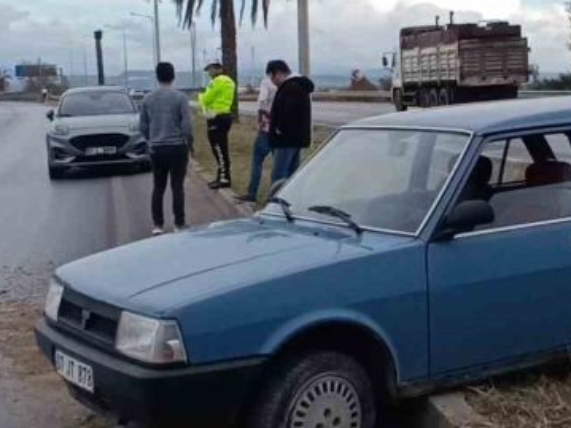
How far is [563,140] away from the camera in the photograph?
550 centimetres

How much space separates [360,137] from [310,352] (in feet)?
5.94

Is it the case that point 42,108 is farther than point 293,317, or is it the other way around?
point 42,108

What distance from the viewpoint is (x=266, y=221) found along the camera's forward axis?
5724 millimetres

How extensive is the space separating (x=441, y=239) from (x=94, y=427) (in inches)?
80.8

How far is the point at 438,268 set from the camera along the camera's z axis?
4.84 m

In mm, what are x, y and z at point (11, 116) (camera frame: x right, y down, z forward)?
(-13812, -4950, 56731)

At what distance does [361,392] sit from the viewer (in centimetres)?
477

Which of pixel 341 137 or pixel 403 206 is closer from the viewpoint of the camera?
pixel 403 206

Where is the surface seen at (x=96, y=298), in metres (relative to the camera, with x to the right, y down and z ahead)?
(-0.82, 0.37, 4.84)

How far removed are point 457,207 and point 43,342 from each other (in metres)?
2.05

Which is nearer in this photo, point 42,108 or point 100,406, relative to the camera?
point 100,406

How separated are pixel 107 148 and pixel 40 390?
13391 millimetres

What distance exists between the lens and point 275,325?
448cm

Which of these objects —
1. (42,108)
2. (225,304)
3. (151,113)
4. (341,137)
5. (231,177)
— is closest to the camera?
(225,304)

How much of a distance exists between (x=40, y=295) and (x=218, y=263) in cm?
442

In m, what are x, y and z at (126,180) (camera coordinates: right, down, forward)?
(-2.70, -0.57, 18.89)

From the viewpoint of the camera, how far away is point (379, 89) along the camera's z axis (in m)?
65.2

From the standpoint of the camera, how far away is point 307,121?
1147 cm

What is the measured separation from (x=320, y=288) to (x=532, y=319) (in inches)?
45.5

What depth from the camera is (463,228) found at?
4878 mm

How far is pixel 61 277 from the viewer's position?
17.3 feet

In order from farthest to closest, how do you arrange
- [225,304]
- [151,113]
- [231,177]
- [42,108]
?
[42,108] → [231,177] → [151,113] → [225,304]
